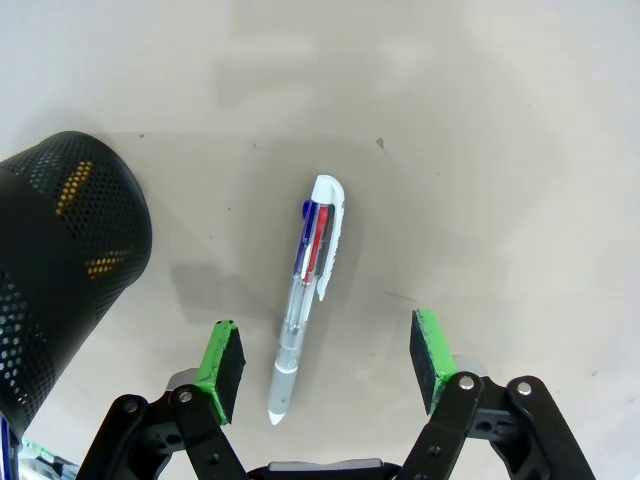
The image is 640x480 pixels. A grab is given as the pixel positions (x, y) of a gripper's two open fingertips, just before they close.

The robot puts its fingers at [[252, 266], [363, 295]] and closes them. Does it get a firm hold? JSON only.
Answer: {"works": true}

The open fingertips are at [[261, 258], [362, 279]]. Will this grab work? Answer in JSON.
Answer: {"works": true}

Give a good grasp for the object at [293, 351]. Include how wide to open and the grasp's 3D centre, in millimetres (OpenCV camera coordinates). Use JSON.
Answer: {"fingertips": [[232, 341], [344, 364]], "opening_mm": 54, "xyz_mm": [-15, 49, 164]}

